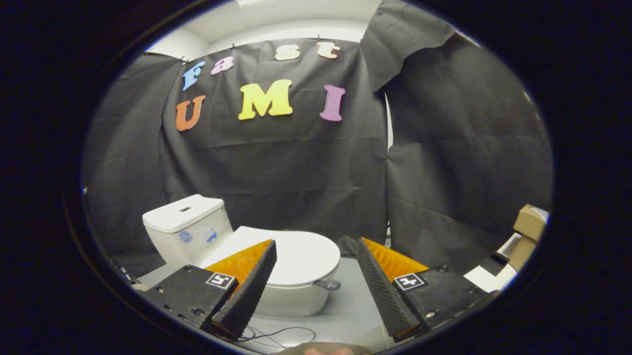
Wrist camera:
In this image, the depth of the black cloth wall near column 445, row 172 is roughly 50 cm.
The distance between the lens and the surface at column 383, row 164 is 101 cm.
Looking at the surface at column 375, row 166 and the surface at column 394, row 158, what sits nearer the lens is the surface at column 394, row 158.
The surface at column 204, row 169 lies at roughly 107 cm from the camera.
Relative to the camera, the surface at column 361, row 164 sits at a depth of 109 cm.
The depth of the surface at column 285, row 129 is 105 cm.
